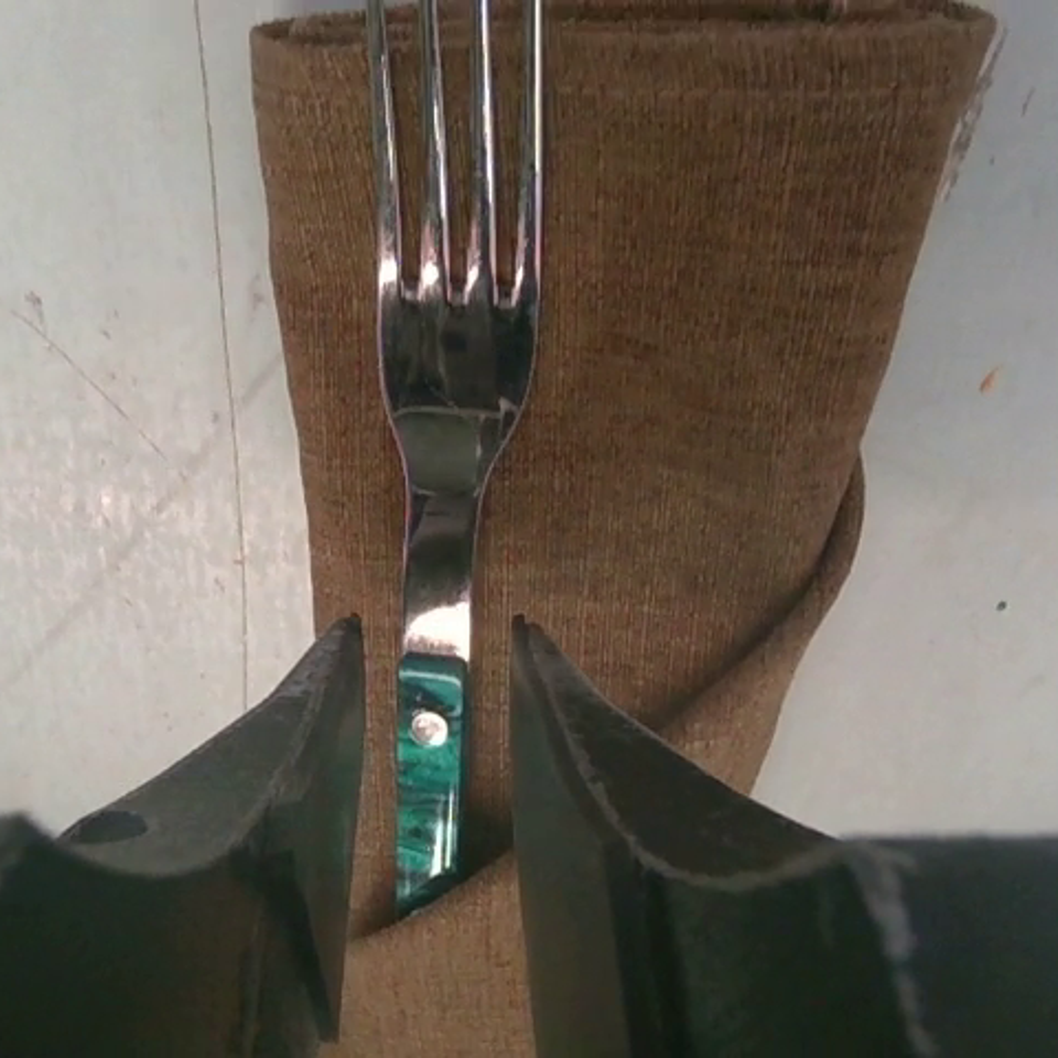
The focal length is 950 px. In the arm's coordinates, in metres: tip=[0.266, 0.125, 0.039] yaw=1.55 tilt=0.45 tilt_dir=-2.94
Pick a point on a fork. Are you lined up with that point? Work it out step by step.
Fork: pixel (455, 325)
Where the gripper would land: (439, 625)
Offset right in the picture ≈ 0.002 m
Offset up in the picture ≈ 0.049 m
Picture right, in the arm's axes = (cos(yaw), sin(yaw)) = (cos(1.55), sin(1.55)) = (0.021, 1.000)
Picture up, in the arm's axes = (-sin(yaw), cos(yaw)) = (-1.000, 0.021)
Move = offset right · picture right + offset up · picture up = 0.002 · (0.021, 1.000) + 0.049 · (-1.000, 0.021) = (-0.049, 0.003) m
Goal = tip + move = (0.266, 0.125) + (-0.049, 0.003) = (0.217, 0.128) m
Length of the move = √((-0.049)² + 0.003²) = 0.049 m
Lined up (within 0.02 m)? 0.049 ≥ 0.02, so no
